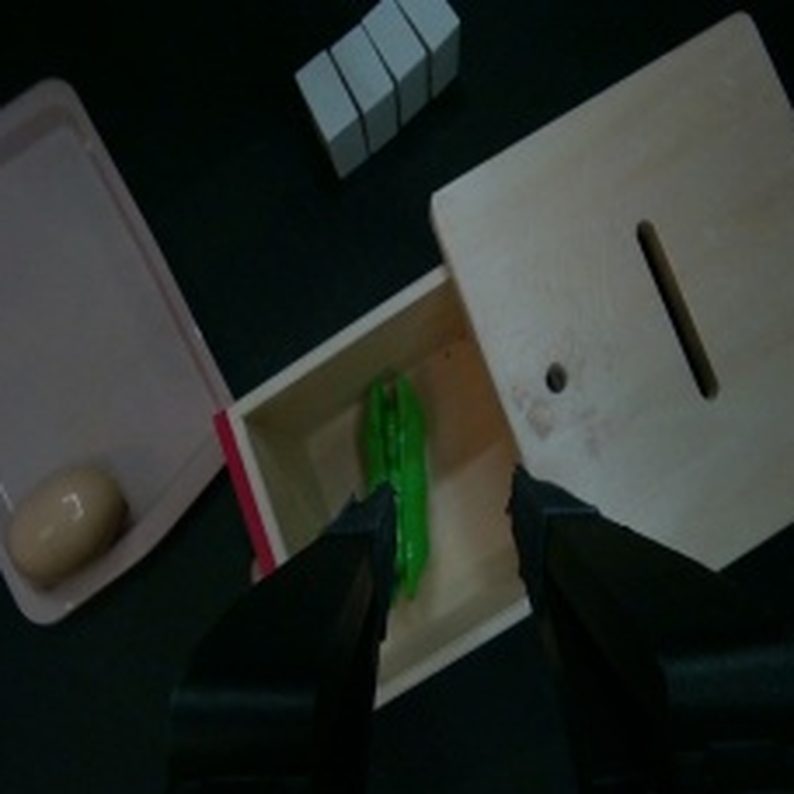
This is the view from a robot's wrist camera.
width of the white block at (x=336, y=120)? Round it.
=> 2 centimetres
Distance of the white block at (x=336, y=120) from the lens? Round it.
=> 30 centimetres
